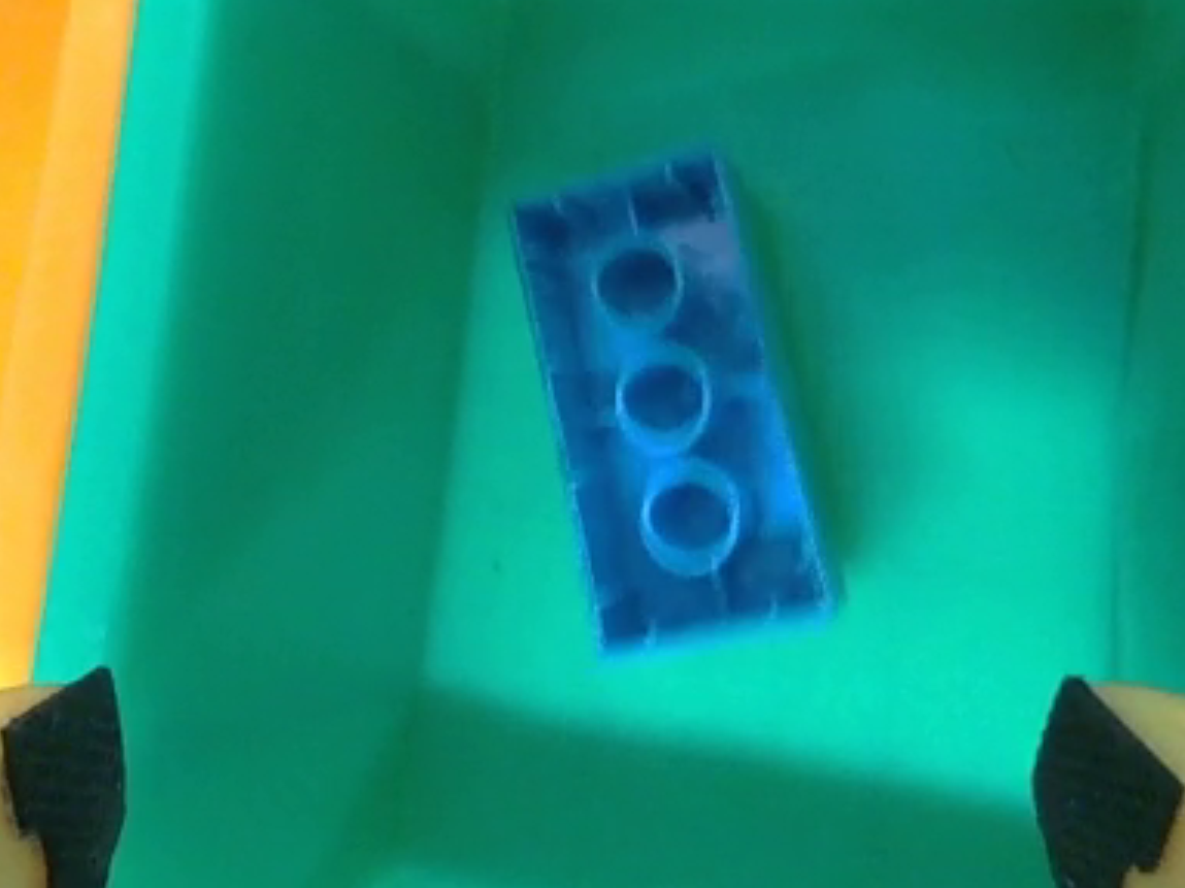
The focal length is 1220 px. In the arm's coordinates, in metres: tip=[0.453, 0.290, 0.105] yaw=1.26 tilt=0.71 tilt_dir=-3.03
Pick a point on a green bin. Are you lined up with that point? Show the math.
Green bin: at (320, 242)
Going straight down, the gripper lands at: (745, 652)
Offset right in the picture: about -0.047 m
Offset up in the picture: about 0.051 m
Picture right, in the arm's axes = (cos(yaw), sin(yaw)) = (cos(1.26), sin(1.26)) = (0.306, 0.952)
Picture up, in the arm's axes = (-sin(yaw), cos(yaw)) = (-0.952, 0.306)
Move = offset right * picture right + offset up * picture up = -0.047 * (0.306, 0.952) + 0.051 * (-0.952, 0.306) = (-0.063, -0.029) m
Goal = tip + move = (0.453, 0.290) + (-0.063, -0.029) = (0.390, 0.261) m
Length of the move = sqrt((-0.063)^2 + (-0.029)^2) = 0.069 m
Lined up (within 0.02 m)? 0.069 >= 0.02, so no
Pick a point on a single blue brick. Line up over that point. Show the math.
Single blue brick: at (669, 406)
Going straight down, the gripper lands at: (745, 652)
Offset right in the picture: about -0.009 m
Offset up in the picture: about 0.032 m
Picture right, in the arm's axes = (cos(yaw), sin(yaw)) = (cos(1.26), sin(1.26)) = (0.306, 0.952)
Picture up, in the arm's axes = (-sin(yaw), cos(yaw)) = (-0.952, 0.306)
Move = offset right * picture right + offset up * picture up = -0.009 * (0.306, 0.952) + 0.032 * (-0.952, 0.306) = (-0.033, 0.001) m
Goal = tip + move = (0.453, 0.290) + (-0.033, 0.001) = (0.420, 0.291) m
Length of the move = sqrt((-0.033)^2 + 0.001^2) = 0.033 m
Lined up before moving (within 0.02 m)? 0.033 >= 0.02, so no
